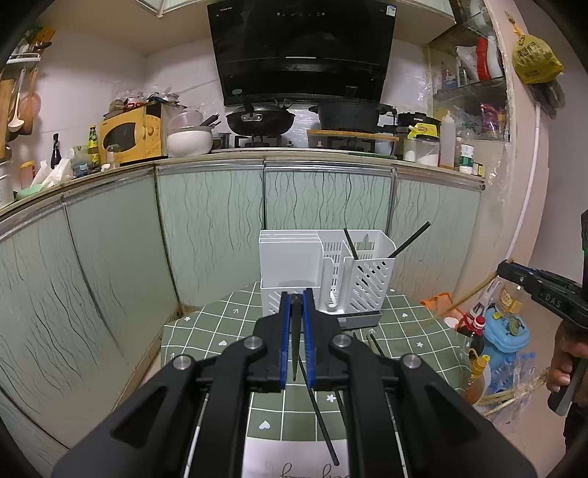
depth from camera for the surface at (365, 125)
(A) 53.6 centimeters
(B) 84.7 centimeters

(B)

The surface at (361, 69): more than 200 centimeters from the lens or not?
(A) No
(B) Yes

(A)

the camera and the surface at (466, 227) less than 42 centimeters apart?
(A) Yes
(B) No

(B)

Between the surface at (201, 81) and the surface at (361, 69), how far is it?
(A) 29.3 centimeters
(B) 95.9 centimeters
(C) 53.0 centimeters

(B)

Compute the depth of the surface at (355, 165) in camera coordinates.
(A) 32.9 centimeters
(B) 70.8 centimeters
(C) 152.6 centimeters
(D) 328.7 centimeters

(B)

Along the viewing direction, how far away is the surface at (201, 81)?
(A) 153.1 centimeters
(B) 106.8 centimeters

(B)

